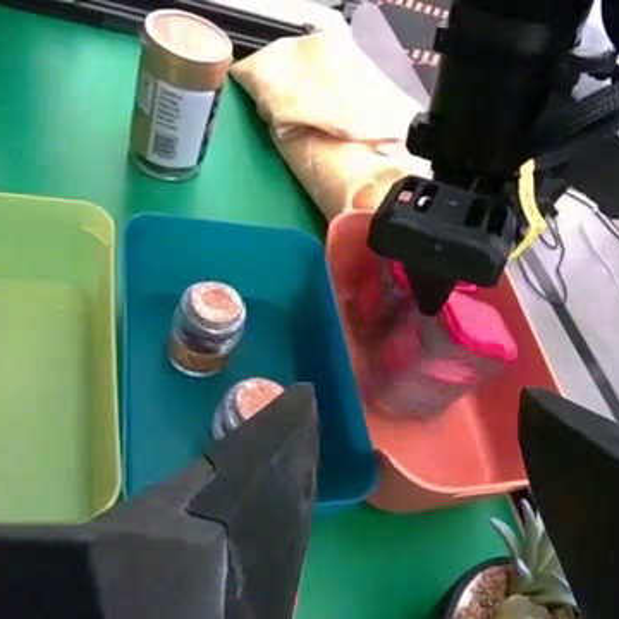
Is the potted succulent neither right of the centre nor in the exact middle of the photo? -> No
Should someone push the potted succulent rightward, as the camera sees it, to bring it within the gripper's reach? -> No
